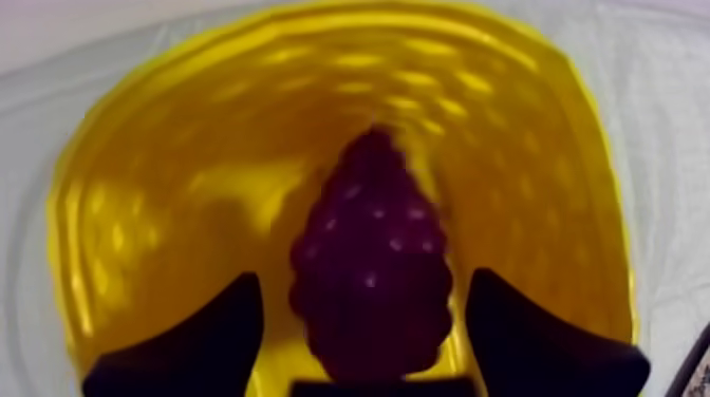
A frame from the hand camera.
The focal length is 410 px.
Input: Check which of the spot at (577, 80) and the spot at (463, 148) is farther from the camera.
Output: Farther: the spot at (463, 148)
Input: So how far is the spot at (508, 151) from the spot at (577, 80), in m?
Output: I'd say 0.050 m.
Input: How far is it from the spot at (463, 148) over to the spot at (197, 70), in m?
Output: Roughly 0.124 m in a straight line.
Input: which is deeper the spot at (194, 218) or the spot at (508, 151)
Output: That would be the spot at (194, 218).
